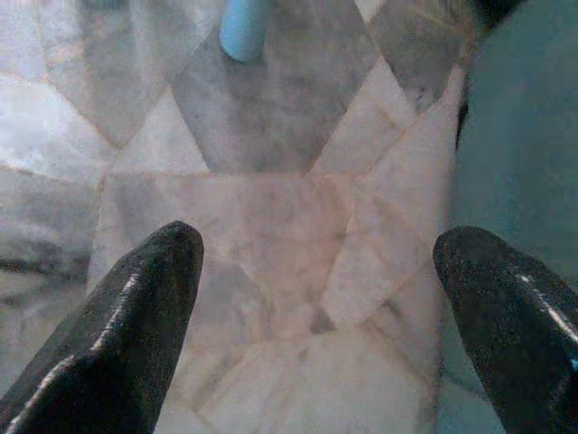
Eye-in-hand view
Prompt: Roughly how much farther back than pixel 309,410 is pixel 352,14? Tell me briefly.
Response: It's 11.3 cm farther away.

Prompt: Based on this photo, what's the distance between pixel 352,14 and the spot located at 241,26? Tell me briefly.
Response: 31.9 cm or so.

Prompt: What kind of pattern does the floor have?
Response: Marble-like geometric tiles

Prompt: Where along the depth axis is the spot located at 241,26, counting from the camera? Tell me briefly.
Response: 66.2 cm, roughly.

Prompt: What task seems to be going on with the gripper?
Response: Unclear; its jaws are open and empty

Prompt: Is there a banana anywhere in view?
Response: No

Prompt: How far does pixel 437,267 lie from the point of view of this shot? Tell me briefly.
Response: That's 10.4 cm.

